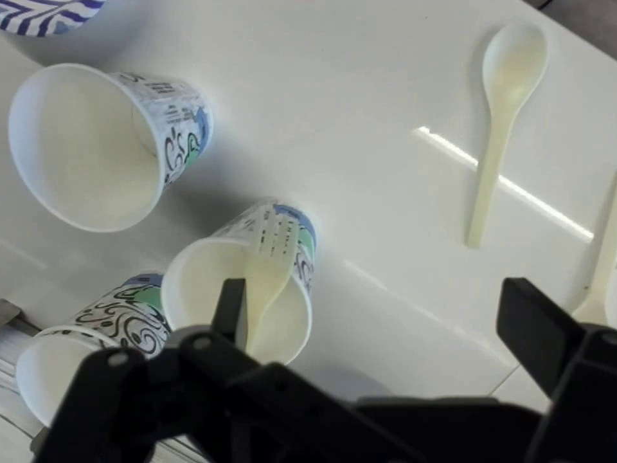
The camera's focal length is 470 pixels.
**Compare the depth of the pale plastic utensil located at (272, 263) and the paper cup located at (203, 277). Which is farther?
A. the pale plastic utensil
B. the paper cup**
B. the paper cup

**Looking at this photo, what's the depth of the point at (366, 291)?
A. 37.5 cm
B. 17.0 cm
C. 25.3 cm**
A. 37.5 cm

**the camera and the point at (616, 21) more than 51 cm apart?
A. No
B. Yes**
B. Yes

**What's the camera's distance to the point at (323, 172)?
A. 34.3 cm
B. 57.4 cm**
A. 34.3 cm

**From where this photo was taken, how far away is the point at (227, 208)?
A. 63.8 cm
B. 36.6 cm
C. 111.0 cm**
B. 36.6 cm

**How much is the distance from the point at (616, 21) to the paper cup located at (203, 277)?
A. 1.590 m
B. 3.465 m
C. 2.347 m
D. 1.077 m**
D. 1.077 m

